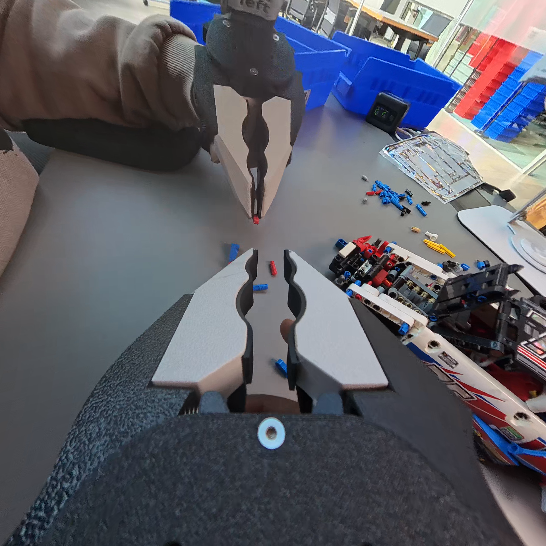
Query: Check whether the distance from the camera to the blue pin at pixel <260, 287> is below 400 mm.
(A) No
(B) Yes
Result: B
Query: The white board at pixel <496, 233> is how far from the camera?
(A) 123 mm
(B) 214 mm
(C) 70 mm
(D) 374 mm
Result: D
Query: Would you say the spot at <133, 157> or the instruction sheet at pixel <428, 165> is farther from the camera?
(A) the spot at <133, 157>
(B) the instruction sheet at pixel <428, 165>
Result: B
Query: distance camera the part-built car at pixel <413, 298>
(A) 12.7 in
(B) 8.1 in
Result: B
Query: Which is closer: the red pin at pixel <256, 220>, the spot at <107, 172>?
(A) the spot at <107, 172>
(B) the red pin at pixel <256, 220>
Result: B
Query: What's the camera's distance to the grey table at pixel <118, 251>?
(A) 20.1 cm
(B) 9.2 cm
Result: A
